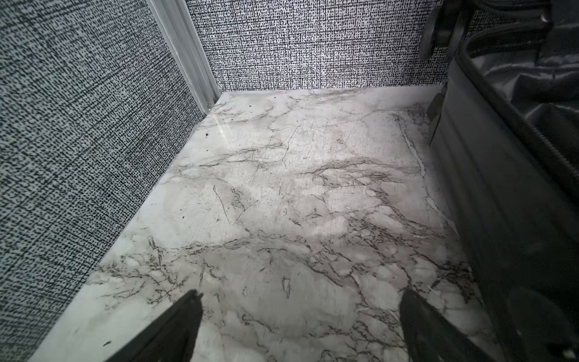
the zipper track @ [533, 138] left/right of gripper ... right
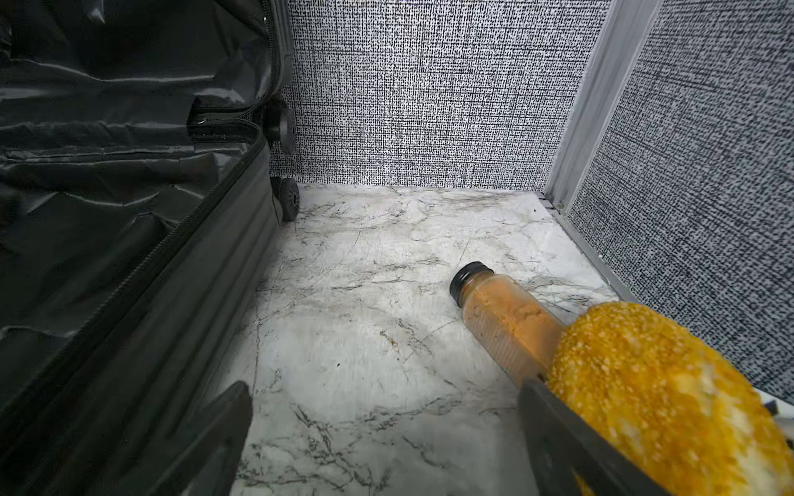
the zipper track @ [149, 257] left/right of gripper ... left
